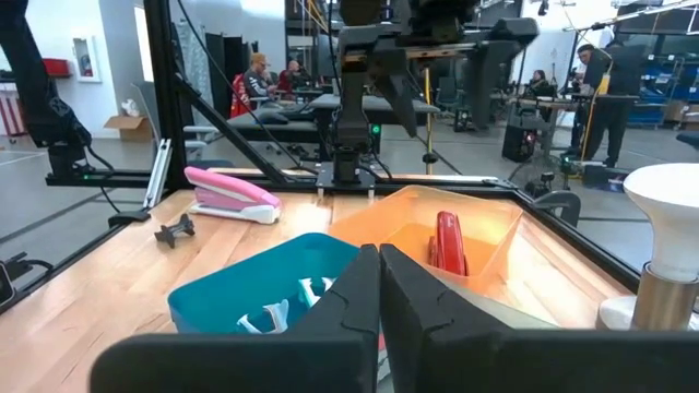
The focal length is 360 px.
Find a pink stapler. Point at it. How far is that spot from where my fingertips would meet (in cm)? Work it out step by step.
Where the fingertips would meet: pixel (380, 259), depth ≈ 10.9 cm
Pink stapler: pixel (232, 198), depth ≈ 60.6 cm
Forward = object depth - fingertip depth = 60.6 - 10.9 = 49.7 cm
Right of the fingertips ≈ -20.6 cm
Down from the fingertips ≈ -2.0 cm
Straight-line distance = √(forward² + right² + down²) = √(49.7² + (-20.6)² + (-2.0)²) = 53.8 cm
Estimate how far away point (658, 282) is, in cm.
32.1
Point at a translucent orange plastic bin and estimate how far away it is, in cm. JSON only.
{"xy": [397, 222], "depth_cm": 59.0}
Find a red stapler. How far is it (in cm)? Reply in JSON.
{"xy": [448, 258], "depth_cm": 42.9}
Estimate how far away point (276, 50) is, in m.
4.086
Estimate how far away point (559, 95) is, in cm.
373.6
